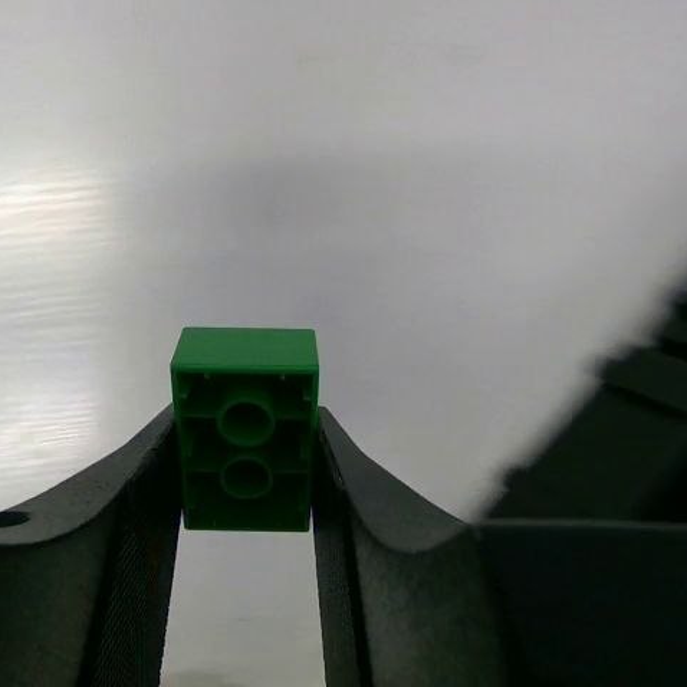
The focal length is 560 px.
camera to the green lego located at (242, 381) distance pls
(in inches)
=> Somewhere near 4.9 inches.
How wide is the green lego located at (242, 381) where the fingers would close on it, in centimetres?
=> Maybe 3.1 centimetres.
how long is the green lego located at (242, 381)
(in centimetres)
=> It comes to about 4.9 centimetres.
